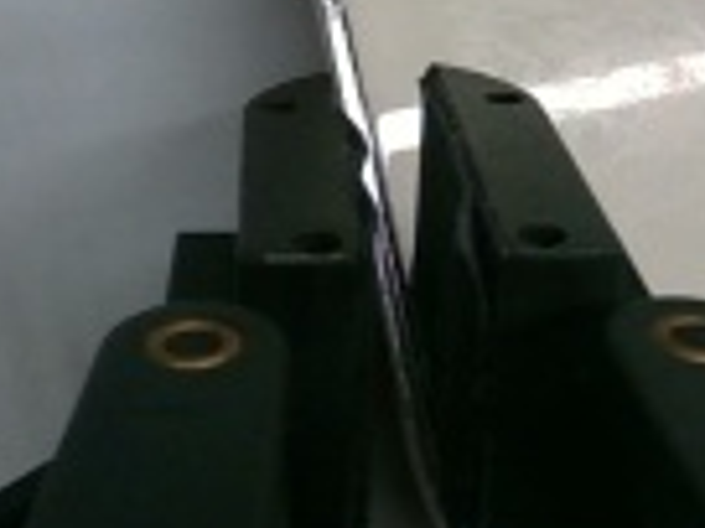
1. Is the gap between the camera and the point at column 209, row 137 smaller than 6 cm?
No.
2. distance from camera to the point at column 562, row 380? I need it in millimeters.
The depth is 84 mm.
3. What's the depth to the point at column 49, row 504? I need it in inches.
Maybe 2.4 in.
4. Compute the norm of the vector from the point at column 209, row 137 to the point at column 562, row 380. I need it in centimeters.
Somewhere around 5.8 cm.
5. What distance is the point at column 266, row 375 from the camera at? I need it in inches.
Close to 2.9 in.
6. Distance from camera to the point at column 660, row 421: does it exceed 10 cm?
No.
